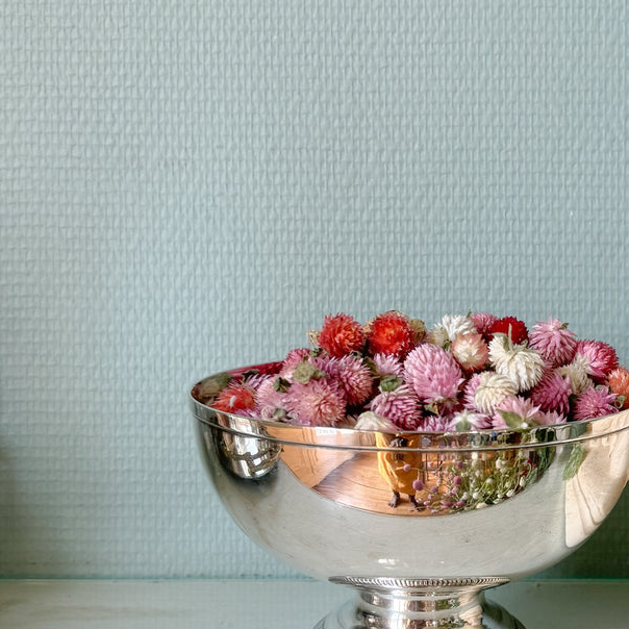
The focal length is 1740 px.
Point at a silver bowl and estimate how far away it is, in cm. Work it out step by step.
Location: (418, 551)
Edges: (238, 525), (575, 548)
Apparent span = √((575 − 238)² + (548 − 525)²) = 338 px
Real span ≈ 11.9 cm
Distance from the camera = focal length × real span / apparent span = 1740 × 11.9 / 338 = 61.3 cm
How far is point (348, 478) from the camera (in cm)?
58.8
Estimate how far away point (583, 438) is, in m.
0.61
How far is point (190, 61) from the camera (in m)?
0.74
